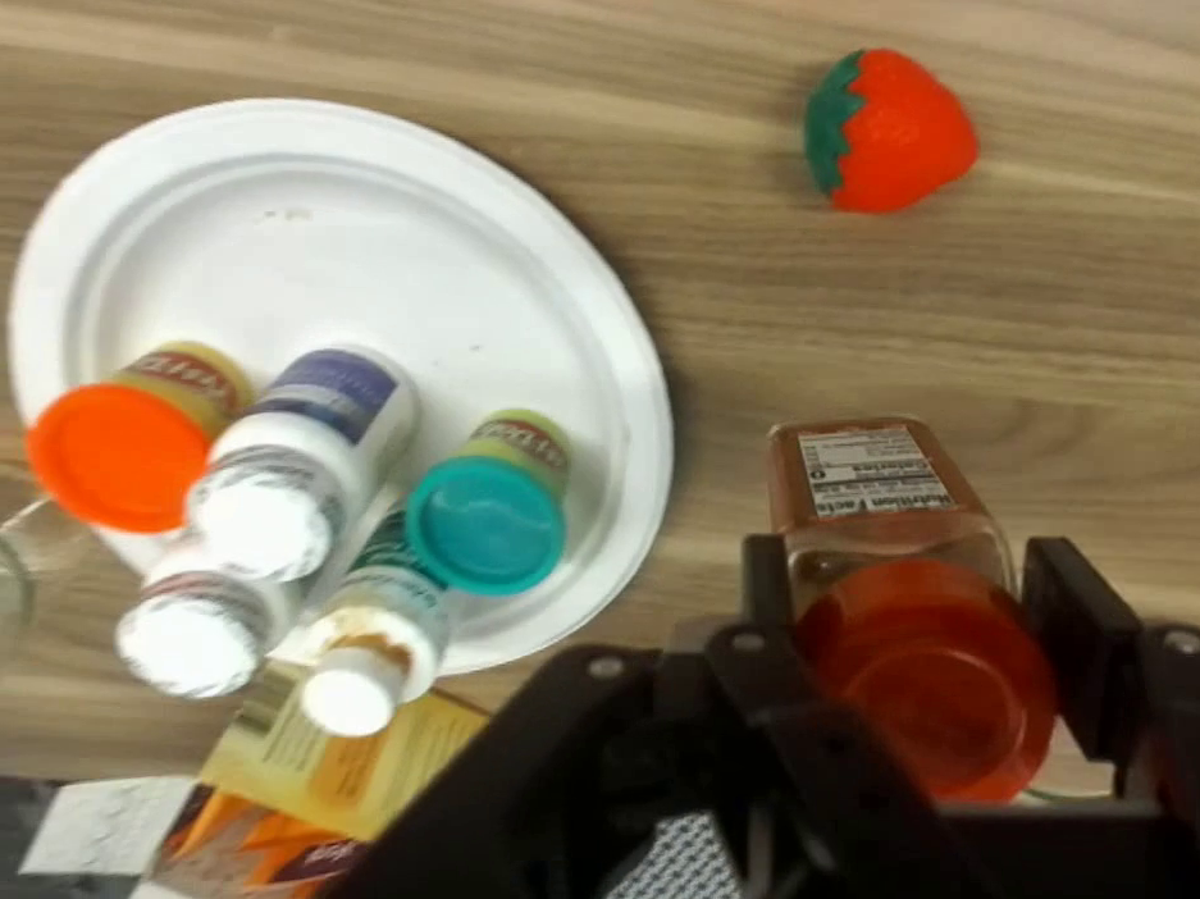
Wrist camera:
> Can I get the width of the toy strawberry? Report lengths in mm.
43 mm
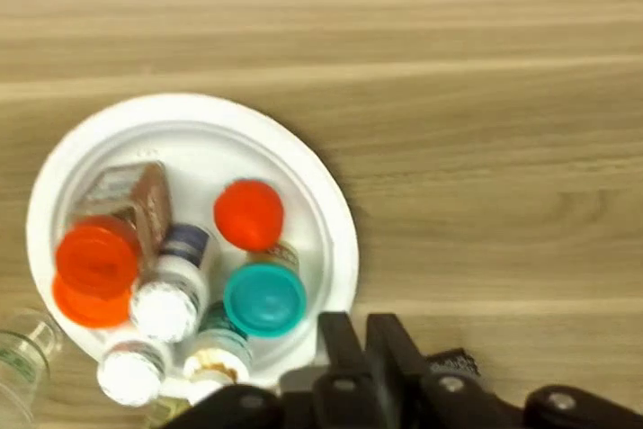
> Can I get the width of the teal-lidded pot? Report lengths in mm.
49 mm
